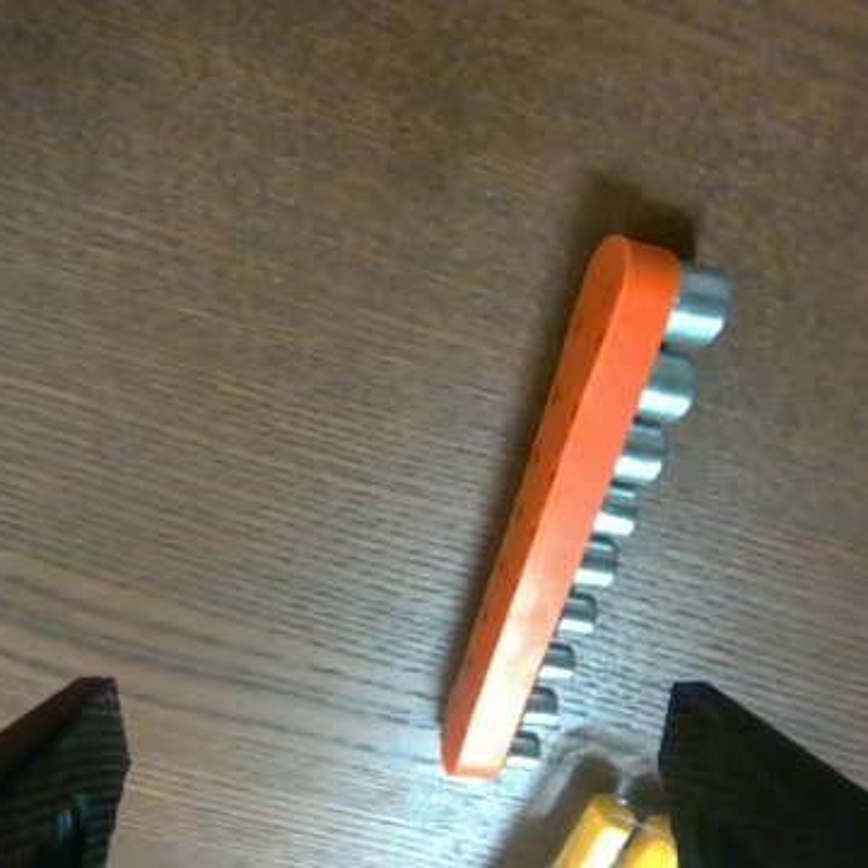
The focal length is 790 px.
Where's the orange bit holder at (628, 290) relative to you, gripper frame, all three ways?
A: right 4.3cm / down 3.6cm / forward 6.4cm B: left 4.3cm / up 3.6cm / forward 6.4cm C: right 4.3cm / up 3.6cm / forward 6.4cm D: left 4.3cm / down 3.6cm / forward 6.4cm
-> C: right 4.3cm / up 3.6cm / forward 6.4cm
